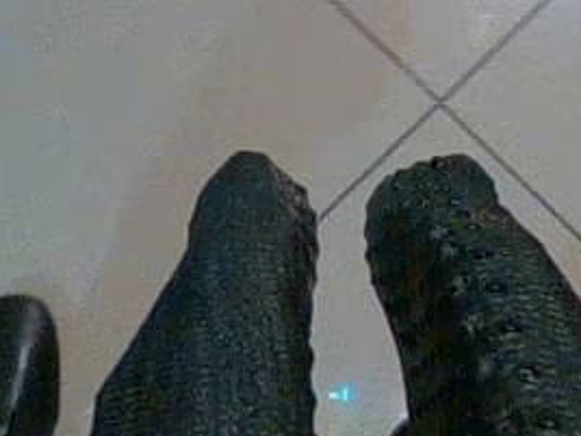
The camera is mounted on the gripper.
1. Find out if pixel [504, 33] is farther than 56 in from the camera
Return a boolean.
false
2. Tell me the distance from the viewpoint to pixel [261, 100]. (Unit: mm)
674
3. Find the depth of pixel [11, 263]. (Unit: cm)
68.8
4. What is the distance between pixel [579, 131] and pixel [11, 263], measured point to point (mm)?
445
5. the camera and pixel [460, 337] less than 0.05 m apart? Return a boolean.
false
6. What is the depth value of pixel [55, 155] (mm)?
688
